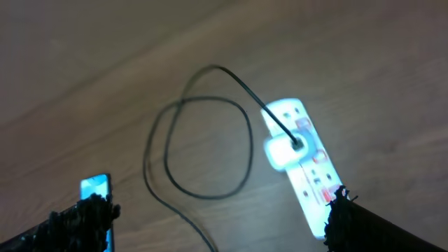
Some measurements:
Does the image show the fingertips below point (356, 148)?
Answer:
Yes
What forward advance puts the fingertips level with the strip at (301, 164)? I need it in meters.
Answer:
0.212 m
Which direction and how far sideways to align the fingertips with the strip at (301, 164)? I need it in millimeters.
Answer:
Right 117 mm
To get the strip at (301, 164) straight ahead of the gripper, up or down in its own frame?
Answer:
Down
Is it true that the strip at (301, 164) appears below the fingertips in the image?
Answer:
No
